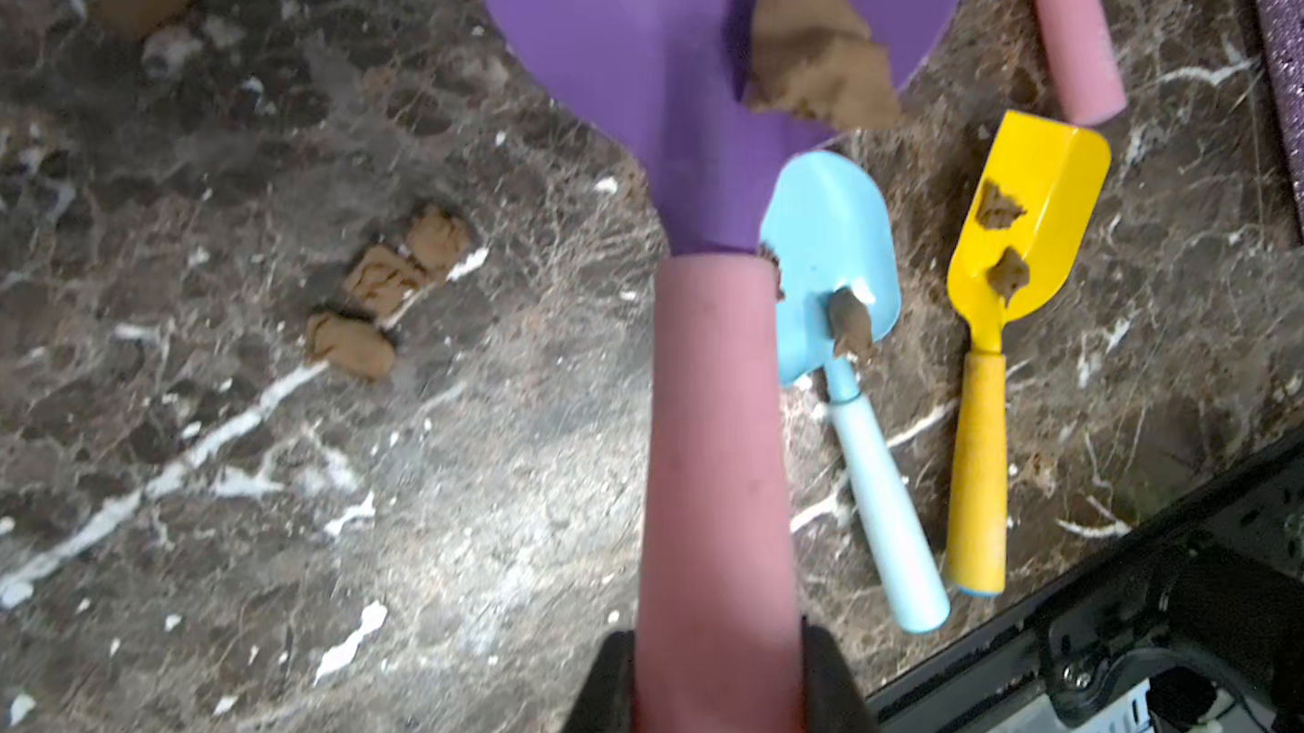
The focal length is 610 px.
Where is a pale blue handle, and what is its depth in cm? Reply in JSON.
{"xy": [880, 493], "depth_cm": 26.3}
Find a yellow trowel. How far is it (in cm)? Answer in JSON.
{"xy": [1037, 191], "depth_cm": 28.0}
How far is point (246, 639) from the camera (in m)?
0.21
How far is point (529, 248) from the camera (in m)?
0.23
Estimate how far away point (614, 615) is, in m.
0.25
